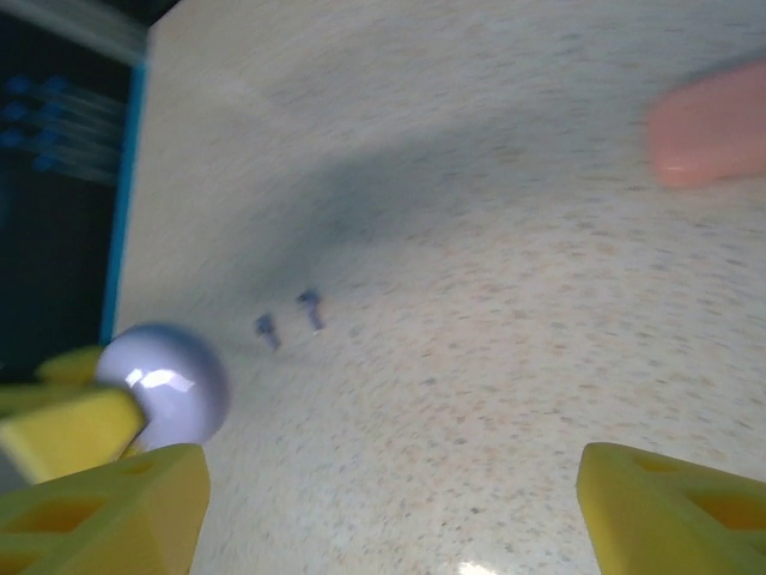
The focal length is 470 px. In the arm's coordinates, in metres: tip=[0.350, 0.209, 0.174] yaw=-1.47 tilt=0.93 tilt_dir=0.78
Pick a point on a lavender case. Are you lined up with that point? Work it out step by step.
Lavender case: pixel (168, 381)
Where the gripper would land if lowered vertically: (620, 423)
Gap right in the picture ≈ -0.097 m
Gap up in the picture ≈ 0.019 m
Picture right, in the arm's axes = (cos(yaw), sin(yaw)) = (cos(-1.47), sin(-1.47)) = (0.101, -0.995)
Picture up, in the arm's axes = (-sin(yaw), cos(yaw)) = (0.995, 0.101)
Move = gap right × picture right + gap up × picture up = -0.097 × (0.101, -0.995) + 0.019 × (0.995, 0.101) = (0.009, 0.098) m
Goal = tip + move = (0.350, 0.209) + (0.009, 0.098) = (0.359, 0.307) m
Length of the move = √(0.009² + 0.098²) = 0.098 m
Lined up (within 0.02 m)? 0.098 ≥ 0.02, so no
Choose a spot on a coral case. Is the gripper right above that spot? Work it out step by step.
Coral case: pixel (711, 119)
Where the gripper would land if lowered vertically: (620, 423)
Gap right in the picture ≈ 0.053 m
Gap up in the picture ≈ 0.119 m
Picture right, in the arm's axes = (cos(yaw), sin(yaw)) = (cos(-1.47), sin(-1.47)) = (0.101, -0.995)
Picture up, in the arm's axes = (-sin(yaw), cos(yaw)) = (0.995, 0.101)
Move = gap right × picture right + gap up × picture up = 0.053 × (0.101, -0.995) + 0.119 × (0.995, 0.101) = (0.124, -0.041) m
Goal = tip + move = (0.350, 0.209) + (0.124, -0.041) = (0.474, 0.168) m
Length of the move = √(0.124² + (-0.041)²) = 0.131 m
Lined up (within 0.02 m)? 0.131 ≥ 0.02, so no
